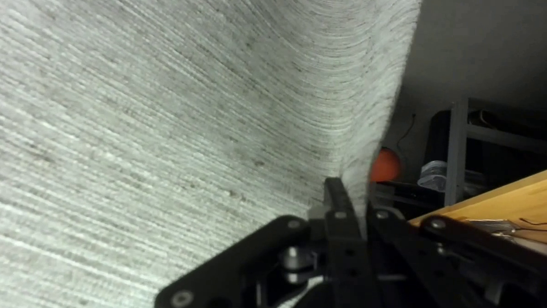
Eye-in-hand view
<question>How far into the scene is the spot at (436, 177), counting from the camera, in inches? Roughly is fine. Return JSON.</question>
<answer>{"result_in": 90}</answer>
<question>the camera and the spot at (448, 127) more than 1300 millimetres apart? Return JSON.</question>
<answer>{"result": true}</answer>
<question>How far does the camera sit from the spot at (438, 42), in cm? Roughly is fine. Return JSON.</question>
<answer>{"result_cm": 194}</answer>
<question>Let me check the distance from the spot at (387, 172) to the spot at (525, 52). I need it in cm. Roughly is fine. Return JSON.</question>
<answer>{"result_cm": 102}</answer>
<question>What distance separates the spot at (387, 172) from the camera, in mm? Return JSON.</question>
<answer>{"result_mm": 2318}</answer>
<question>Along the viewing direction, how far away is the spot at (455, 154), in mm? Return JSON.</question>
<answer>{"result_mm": 2189}</answer>
